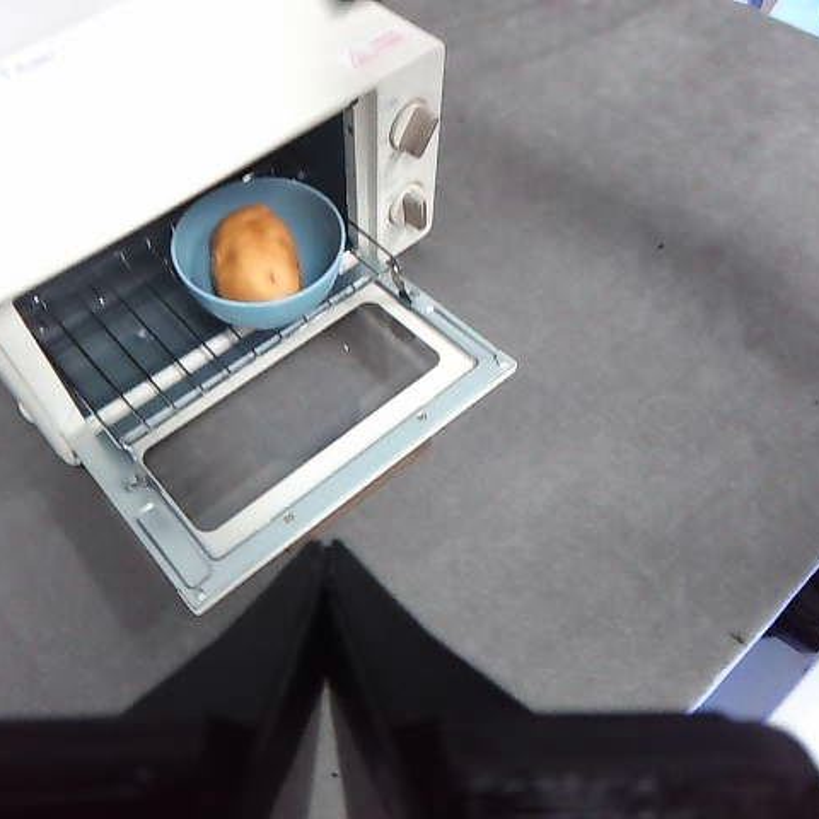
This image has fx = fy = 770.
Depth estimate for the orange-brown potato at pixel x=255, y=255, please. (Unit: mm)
~553 mm
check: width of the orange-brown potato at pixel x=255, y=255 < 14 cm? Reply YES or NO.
YES
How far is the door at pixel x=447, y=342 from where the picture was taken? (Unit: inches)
~23.3 in
